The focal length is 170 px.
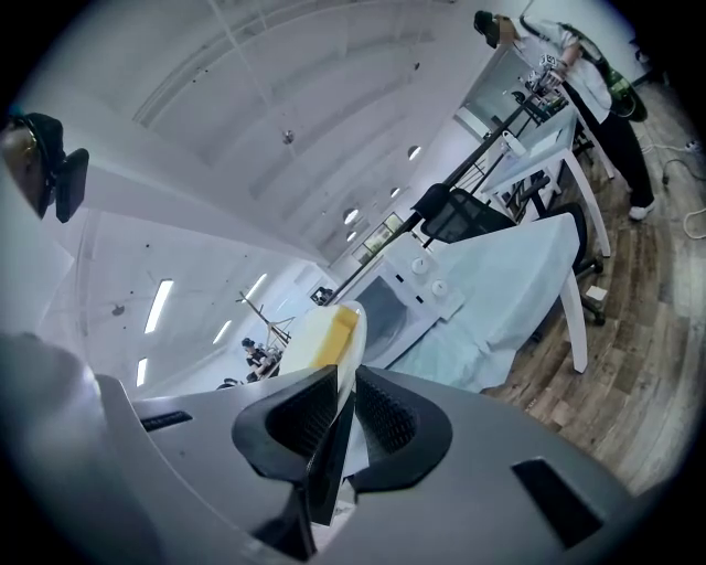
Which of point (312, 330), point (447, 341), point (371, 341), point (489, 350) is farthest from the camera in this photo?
point (371, 341)

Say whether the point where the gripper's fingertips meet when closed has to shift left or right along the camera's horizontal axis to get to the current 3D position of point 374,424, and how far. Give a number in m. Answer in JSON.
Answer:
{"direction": "right", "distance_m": 0.020}

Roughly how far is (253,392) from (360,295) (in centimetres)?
38.1

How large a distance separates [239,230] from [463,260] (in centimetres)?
187.1

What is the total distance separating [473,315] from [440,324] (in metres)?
0.098

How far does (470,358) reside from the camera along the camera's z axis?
0.262m

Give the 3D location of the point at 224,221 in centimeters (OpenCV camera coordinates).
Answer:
(-114.5, -54.2, 124.1)

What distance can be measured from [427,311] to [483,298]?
148mm

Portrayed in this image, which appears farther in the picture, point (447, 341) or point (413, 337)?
point (413, 337)

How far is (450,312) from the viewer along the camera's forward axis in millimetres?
391

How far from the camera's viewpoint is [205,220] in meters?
1.038

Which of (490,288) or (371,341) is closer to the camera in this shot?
(490,288)

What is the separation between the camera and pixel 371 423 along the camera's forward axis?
83mm

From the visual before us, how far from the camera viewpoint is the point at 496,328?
0.845 ft

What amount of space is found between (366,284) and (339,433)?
0.367 meters

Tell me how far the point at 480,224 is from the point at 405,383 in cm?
126.1

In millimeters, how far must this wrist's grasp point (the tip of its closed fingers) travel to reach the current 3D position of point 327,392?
23

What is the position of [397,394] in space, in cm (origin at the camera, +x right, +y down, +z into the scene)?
(2.2, 5.3, 6.8)

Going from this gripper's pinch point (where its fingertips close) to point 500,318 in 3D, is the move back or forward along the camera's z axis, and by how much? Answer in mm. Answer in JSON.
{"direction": "forward", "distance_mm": 159}

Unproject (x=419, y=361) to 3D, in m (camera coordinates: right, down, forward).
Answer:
(0.168, 0.199, 0.374)

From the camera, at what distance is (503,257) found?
379 mm

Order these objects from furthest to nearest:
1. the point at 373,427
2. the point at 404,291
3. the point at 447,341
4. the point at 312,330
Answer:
the point at 404,291, the point at 447,341, the point at 312,330, the point at 373,427

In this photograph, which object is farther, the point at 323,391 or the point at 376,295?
the point at 376,295

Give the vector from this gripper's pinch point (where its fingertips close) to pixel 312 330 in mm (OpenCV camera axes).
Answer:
(-29, -8, 41)

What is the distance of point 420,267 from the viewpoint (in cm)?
37.7

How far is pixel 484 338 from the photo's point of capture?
265 millimetres

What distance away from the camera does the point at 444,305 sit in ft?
1.288
